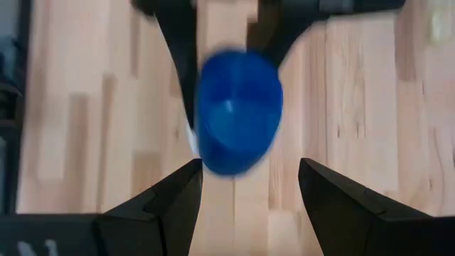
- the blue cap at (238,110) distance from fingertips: 2.9 cm
